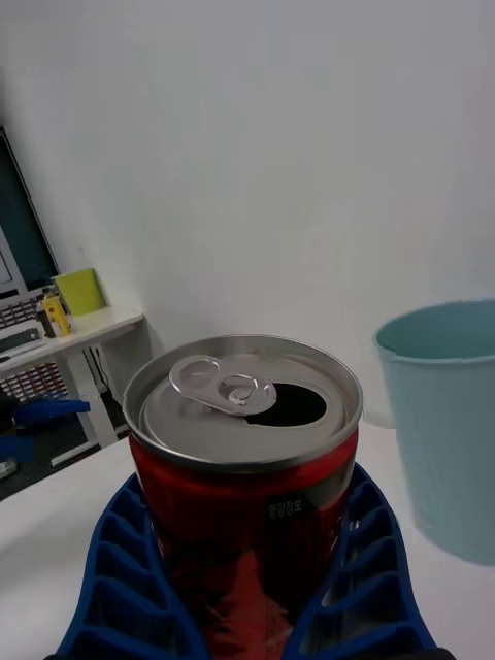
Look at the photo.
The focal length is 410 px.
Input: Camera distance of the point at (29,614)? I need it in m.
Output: 0.479 m
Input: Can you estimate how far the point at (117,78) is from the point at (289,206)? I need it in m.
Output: 0.735 m
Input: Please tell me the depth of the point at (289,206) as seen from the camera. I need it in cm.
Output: 67.7 cm
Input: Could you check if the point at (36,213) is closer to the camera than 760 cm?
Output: yep
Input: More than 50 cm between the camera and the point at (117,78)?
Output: yep
